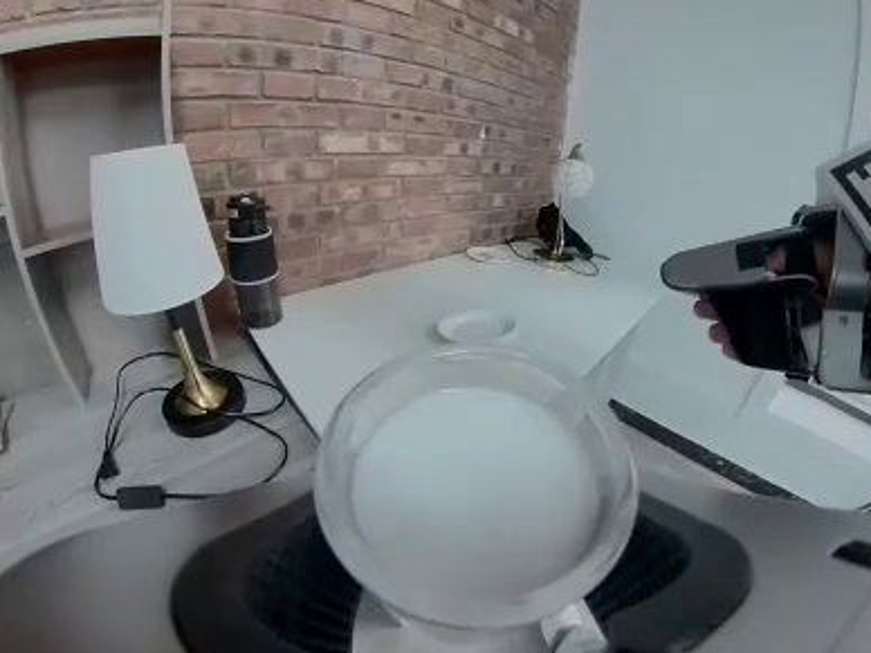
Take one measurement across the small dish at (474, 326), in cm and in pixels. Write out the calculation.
True span ≈ 17.2 cm
Edge pixels: (436, 330), (515, 323)
Span in the image = √((515 − 436)² + (330 − 323)²) = 79 px
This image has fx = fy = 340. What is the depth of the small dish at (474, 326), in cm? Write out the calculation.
Depth = focal length × true span / span in the image = 340 × 17.2 / 79 = 74.0 cm
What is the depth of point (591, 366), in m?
0.62
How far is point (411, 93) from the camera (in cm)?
77.9
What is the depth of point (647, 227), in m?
1.23
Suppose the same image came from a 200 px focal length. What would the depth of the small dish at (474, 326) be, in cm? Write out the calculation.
Depth = focal length × true span / span in the image = 200 × 17.2 / 79 = 43.5 cm
